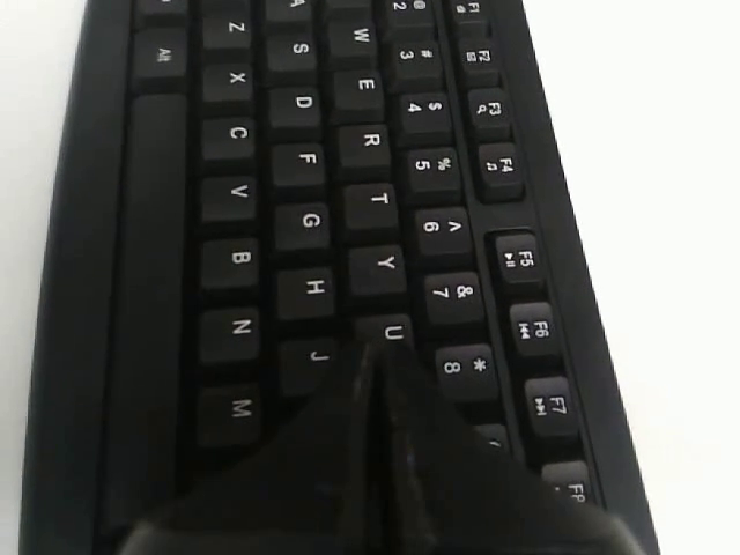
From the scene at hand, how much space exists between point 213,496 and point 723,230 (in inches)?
7.00

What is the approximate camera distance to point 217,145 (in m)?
0.160

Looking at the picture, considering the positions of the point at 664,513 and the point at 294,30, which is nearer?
the point at 664,513

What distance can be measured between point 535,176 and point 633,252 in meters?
0.041

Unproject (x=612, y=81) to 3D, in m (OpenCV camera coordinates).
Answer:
(0.083, -0.059, 0.197)

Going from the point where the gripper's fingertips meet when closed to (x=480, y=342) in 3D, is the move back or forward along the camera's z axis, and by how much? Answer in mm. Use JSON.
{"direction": "forward", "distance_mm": 24}

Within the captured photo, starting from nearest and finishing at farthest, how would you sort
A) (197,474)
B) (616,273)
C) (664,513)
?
(197,474) → (664,513) → (616,273)

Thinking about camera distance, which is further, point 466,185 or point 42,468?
point 466,185

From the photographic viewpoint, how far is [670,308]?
0.170m

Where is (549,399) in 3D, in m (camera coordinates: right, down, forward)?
(0.043, 0.035, 0.138)

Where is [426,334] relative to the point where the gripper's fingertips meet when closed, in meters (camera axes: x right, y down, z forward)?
(0.013, -0.013, 0.023)

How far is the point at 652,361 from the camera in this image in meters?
0.163

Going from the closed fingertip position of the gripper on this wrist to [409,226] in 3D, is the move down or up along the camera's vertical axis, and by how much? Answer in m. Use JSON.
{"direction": "up", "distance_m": 0.041}

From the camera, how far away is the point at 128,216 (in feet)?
0.497

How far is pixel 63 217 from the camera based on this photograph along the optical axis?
0.154 m

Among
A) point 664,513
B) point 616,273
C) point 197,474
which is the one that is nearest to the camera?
point 197,474

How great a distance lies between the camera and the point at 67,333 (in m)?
0.142

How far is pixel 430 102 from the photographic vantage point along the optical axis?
16.8cm

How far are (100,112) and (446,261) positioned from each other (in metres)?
0.108

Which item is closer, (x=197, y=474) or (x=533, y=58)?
(x=197, y=474)

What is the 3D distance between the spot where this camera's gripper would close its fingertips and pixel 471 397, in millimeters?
29

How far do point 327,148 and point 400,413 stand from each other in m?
0.097

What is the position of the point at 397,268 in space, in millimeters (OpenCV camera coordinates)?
(7, 4, 148)

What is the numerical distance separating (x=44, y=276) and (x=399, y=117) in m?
0.105

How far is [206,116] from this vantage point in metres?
0.164

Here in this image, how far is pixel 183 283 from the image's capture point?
145 millimetres

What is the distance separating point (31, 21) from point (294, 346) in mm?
145
